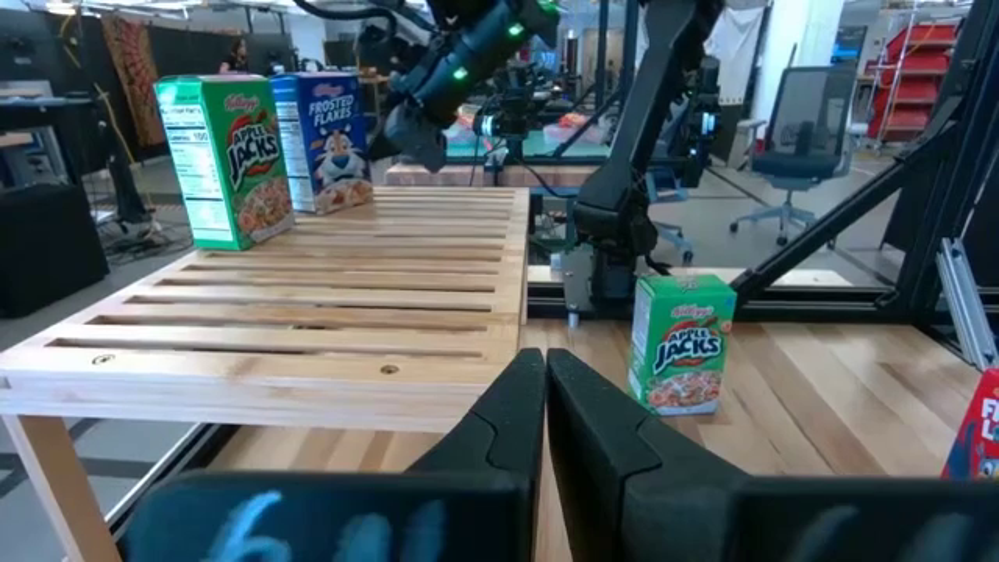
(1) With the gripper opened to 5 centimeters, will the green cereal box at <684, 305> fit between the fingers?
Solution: no
